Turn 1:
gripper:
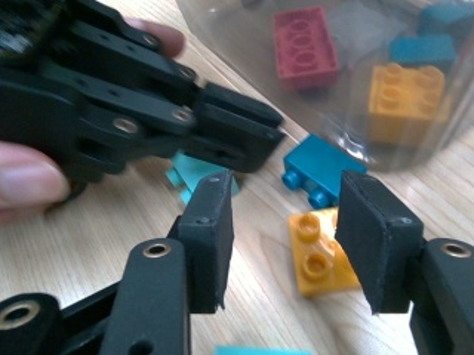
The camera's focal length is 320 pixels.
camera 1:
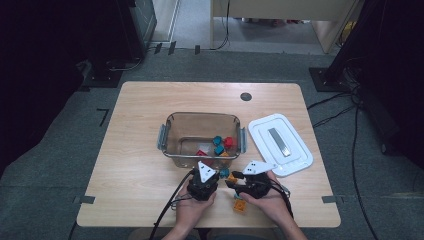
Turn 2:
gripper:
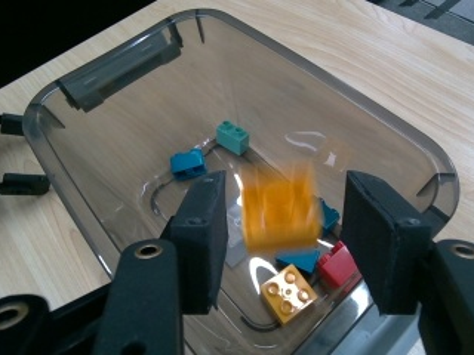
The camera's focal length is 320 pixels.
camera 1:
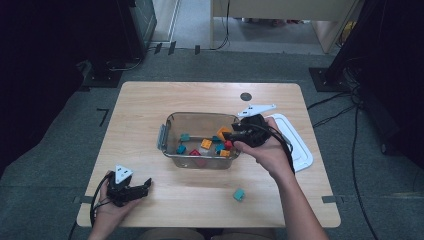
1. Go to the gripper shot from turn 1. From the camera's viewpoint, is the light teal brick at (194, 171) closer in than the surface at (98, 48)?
No
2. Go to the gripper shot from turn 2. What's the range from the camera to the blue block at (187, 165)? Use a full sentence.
The blue block at (187, 165) sits 31.2 centimetres from the camera.
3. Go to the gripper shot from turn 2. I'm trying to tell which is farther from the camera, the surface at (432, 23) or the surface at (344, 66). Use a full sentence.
Given the surface at (432, 23) and the surface at (344, 66), the farther one from the lens is the surface at (432, 23).
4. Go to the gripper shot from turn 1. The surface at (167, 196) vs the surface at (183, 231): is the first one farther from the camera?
Yes
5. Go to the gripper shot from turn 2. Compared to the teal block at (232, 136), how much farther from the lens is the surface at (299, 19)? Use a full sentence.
The depth of the surface at (299, 19) exceeds that of the teal block at (232, 136) by 12.2 centimetres.
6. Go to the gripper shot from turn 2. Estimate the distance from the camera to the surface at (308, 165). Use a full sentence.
In camera coordinates, the surface at (308, 165) has a depth of 28.2 centimetres.
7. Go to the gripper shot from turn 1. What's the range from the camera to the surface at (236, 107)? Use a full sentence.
The camera sees the surface at (236, 107) at a depth of 13.8 centimetres.
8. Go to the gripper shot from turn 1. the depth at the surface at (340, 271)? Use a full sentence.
The surface at (340, 271) lies at roughly 11.6 centimetres from the camera.
